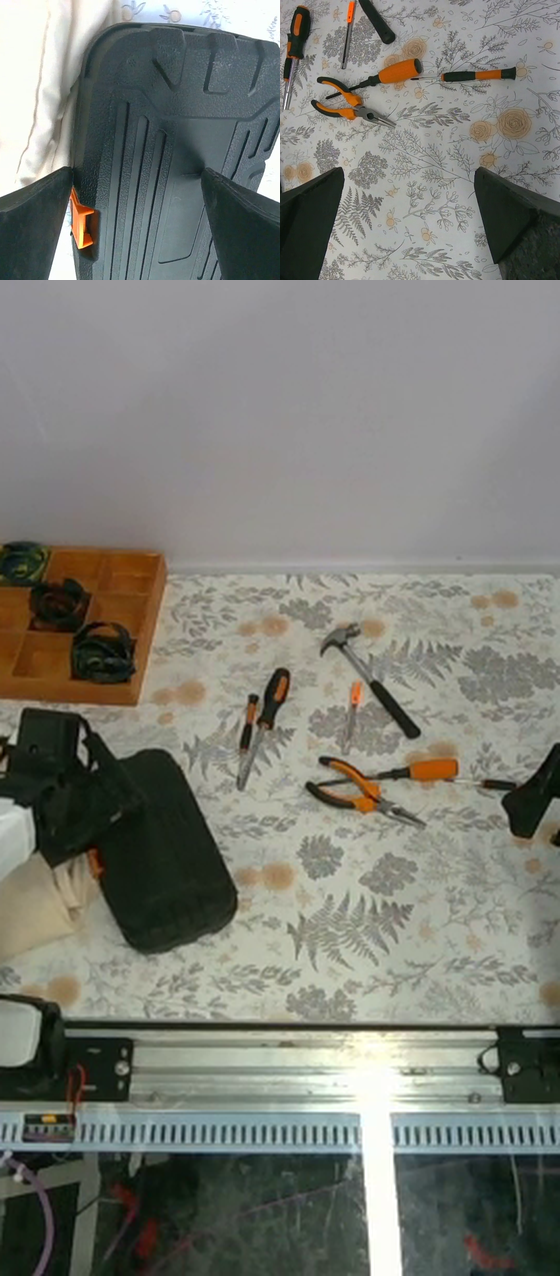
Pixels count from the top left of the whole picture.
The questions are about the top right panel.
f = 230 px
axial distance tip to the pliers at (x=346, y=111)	7 inches
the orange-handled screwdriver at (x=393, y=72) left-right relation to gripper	left
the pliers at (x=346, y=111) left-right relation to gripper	left
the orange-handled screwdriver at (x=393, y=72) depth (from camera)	13 inches
